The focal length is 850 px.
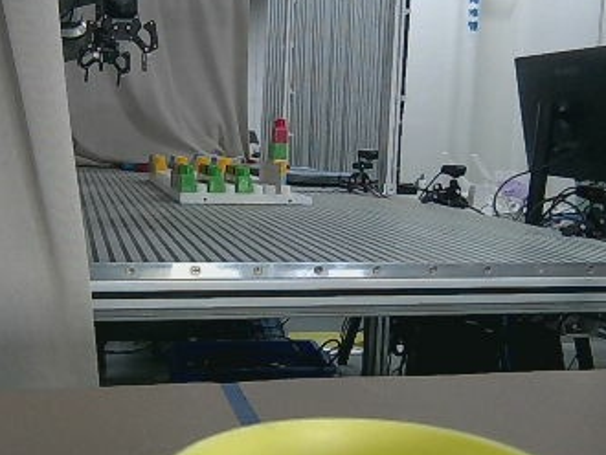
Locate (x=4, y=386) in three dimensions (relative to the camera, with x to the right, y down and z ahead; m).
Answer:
(-0.327, 0.174, 0.929)

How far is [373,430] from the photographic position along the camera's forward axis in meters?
0.16

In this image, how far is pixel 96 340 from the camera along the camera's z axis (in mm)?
984

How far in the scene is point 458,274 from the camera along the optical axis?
1.15m

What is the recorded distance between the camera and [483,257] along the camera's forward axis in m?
1.22

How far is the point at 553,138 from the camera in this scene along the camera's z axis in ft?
7.14

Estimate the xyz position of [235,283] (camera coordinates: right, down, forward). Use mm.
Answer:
(-83, 69, 1053)

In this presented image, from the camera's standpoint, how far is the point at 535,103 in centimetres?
224.2

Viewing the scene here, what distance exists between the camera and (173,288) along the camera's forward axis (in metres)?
1.04

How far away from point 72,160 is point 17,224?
0.09 m

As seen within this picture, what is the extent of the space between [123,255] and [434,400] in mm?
706

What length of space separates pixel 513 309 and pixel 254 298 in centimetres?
36.6

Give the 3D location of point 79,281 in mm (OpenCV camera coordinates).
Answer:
(-246, 60, 938)

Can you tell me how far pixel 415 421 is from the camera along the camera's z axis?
42.4cm

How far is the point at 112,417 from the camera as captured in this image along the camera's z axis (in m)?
0.41
